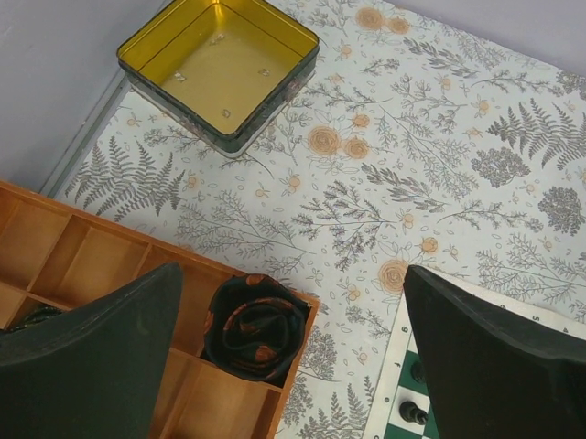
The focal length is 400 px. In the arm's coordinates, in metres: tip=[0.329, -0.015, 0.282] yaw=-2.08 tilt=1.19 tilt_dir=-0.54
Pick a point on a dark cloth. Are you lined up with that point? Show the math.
Dark cloth: at (256, 315)
Spot straight below the gripper: (278, 319)
Gap right in the image ≈ -0.019 m
Gap up in the image ≈ 0.004 m
Image right, in the arm's axes = (cos(yaw), sin(yaw)) = (cos(-2.08), sin(-2.08)) = (-0.487, -0.873)
Image up, in the arm's axes = (-sin(yaw), cos(yaw)) = (0.873, -0.487)
Move = gap right × image right + gap up × image up = -0.019 × (-0.487, -0.873) + 0.004 × (0.873, -0.487) = (0.013, 0.015) m
Target = tip + move = (0.329, -0.015) + (0.013, 0.015) = (0.342, 0.000) m
Length of the move = √(0.013² + 0.015²) = 0.01985 m
Lined up (within 0.02 m)? 0.01985 < 0.02, so yes
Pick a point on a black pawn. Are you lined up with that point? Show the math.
Black pawn: at (413, 413)
Spot straight below the gripper: (278, 319)
Gap right in the image ≈ 0.136 m
Gap up in the image ≈ -0.088 m
Image right, in the arm's axes = (cos(yaw), sin(yaw)) = (cos(-2.08), sin(-2.08)) = (-0.487, -0.873)
Image up, in the arm's axes = (-sin(yaw), cos(yaw)) = (0.873, -0.487)
Move = gap right × image right + gap up × image up = 0.136 × (-0.487, -0.873) + (-0.088) × (0.873, -0.487) = (-0.143, -0.076) m
Target = tip + move = (0.329, -0.015) + (-0.143, -0.076) = (0.186, -0.091) m
Length of the move = √((-0.143)² + (-0.076)²) = 0.162 m
Lined up (within 0.02 m)? 0.162 ≥ 0.02, so no
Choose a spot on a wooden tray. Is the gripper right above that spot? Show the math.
Wooden tray: at (11, 258)
Spot straight below the gripper: (278, 319)
Gap right in the image ≈ -0.277 m
Gap up in the image ≈ 0.063 m
Image right, in the arm's axes = (cos(yaw), sin(yaw)) = (cos(-2.08), sin(-2.08)) = (-0.487, -0.873)
Image up, in the arm's axes = (-sin(yaw), cos(yaw)) = (0.873, -0.487)
Move = gap right × image right + gap up × image up = -0.277 × (-0.487, -0.873) + 0.063 × (0.873, -0.487) = (0.190, 0.211) m
Target = tip + move = (0.329, -0.015) + (0.190, 0.211) = (0.519, 0.196) m
Length of the move = √(0.190² + 0.211²) = 0.284 m
Lined up (within 0.02 m)? 0.284 ≥ 0.02, so no
